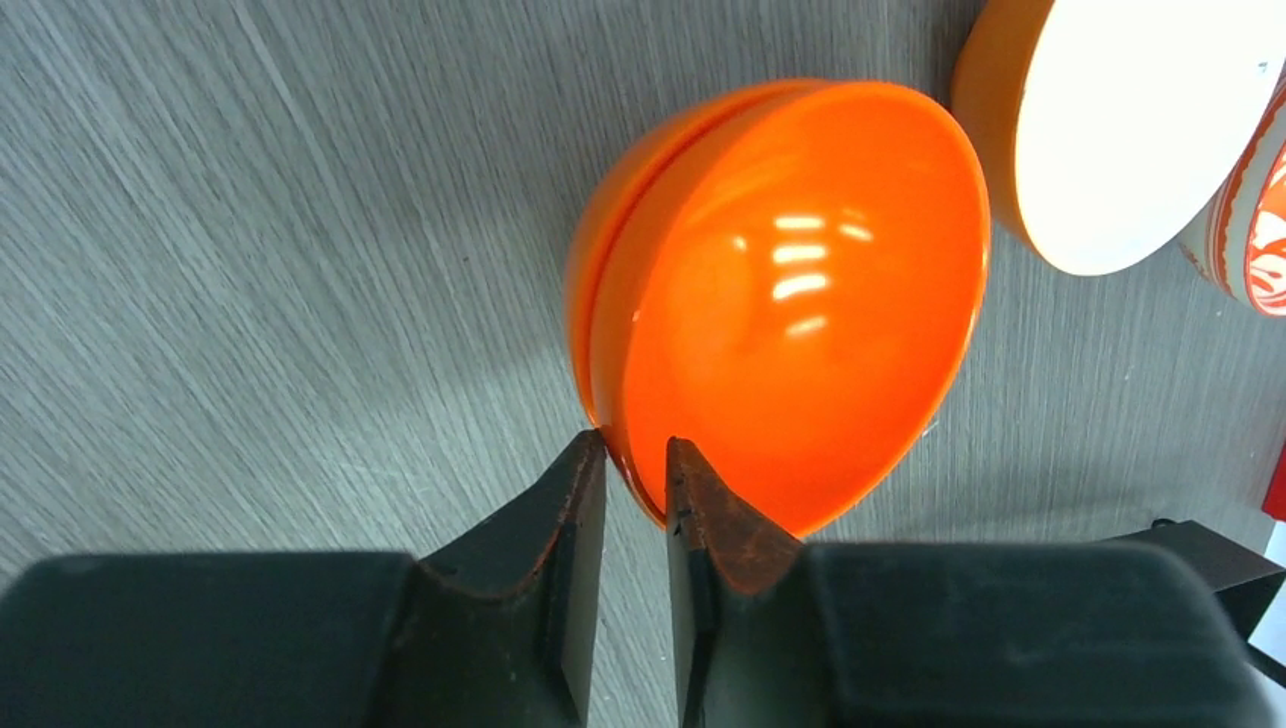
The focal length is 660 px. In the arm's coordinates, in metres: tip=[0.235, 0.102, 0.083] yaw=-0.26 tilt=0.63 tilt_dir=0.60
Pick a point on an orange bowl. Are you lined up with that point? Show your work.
Orange bowl: at (783, 302)
Going straight down, the gripper lands at: (537, 343)
Offset right in the image ≈ 0.063 m
Offset up in the image ≈ 0.018 m
Image right, in the arm's axes = (cos(yaw), sin(yaw)) = (cos(-0.26), sin(-0.26)) = (0.966, -0.257)
Image up, in the arm's axes = (-sin(yaw), cos(yaw)) = (0.257, 0.966)
Move = offset right × image right + offset up × image up = 0.063 × (0.966, -0.257) + 0.018 × (0.257, 0.966) = (0.065, 0.001) m
New position = tip + move = (0.235, 0.102) + (0.065, 0.001) = (0.300, 0.103) m
Distance to move = √(0.065² + 0.001²) = 0.065 m
Lined up (within 0.02 m)? 0.065 ≥ 0.02, so no
